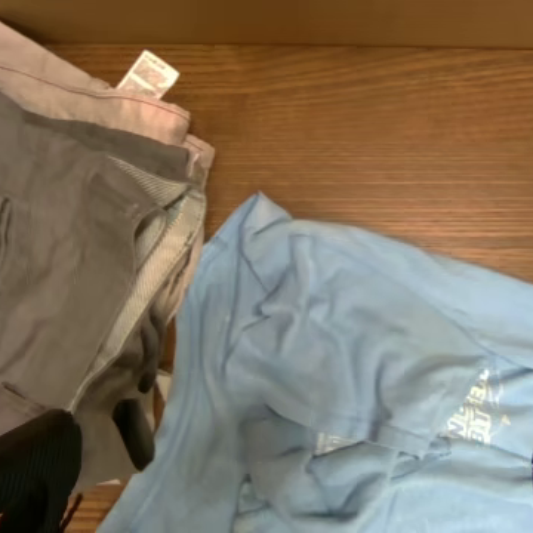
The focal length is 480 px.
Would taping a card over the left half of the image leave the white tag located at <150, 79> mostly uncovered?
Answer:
No
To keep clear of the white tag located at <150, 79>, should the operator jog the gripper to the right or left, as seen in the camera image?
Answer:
Right
